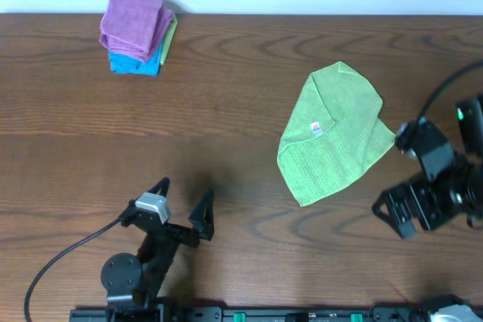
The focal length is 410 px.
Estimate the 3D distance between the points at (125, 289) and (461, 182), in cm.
45.8
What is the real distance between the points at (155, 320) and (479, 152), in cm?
50.4
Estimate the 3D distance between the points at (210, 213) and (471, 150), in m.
0.439
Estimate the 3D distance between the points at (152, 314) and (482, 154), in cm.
51.3
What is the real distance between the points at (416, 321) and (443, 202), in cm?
30.9
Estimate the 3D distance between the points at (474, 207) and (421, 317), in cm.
32.1
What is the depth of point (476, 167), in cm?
45.8
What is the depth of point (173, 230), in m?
0.657
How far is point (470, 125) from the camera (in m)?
0.436
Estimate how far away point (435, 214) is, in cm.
50.6
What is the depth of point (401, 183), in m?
0.514
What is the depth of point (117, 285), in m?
0.563
